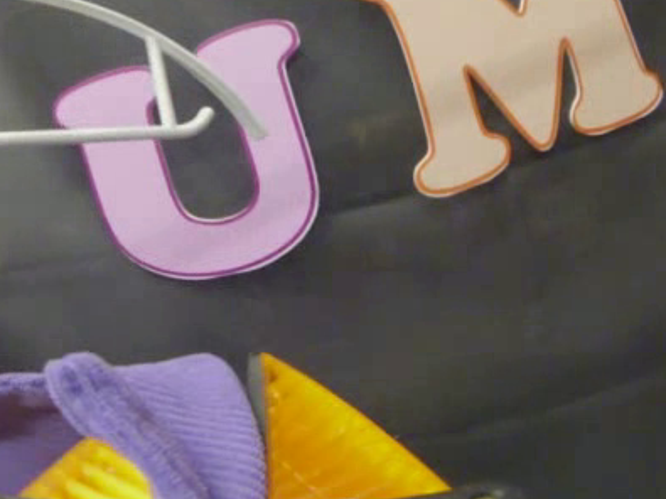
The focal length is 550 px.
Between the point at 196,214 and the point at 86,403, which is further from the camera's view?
the point at 196,214

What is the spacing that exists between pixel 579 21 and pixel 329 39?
29.6 cm

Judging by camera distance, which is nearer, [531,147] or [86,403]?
[86,403]

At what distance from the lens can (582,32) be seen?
1.722ft

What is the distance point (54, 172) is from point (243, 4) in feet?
1.02

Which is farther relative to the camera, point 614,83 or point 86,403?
point 614,83

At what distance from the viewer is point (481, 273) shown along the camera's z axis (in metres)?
0.57

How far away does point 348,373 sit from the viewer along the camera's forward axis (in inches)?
23.07

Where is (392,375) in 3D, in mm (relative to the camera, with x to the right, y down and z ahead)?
(69, 160, 586)

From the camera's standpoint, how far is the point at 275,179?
55.6cm

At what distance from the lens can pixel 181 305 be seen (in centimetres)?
57.8

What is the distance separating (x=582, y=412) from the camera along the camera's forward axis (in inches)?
23.34

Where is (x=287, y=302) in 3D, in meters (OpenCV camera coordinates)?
(-0.047, 0.065, 0.576)

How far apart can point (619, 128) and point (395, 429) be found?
456 mm

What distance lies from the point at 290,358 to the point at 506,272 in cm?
25.4

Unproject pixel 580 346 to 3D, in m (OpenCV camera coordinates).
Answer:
(0.292, 0.141, 0.581)

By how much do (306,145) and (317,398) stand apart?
45.6 cm

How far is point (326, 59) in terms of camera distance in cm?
53.5

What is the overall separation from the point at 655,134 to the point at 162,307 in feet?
2.01

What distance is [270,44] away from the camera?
0.53m

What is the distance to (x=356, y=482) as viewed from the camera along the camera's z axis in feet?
0.31
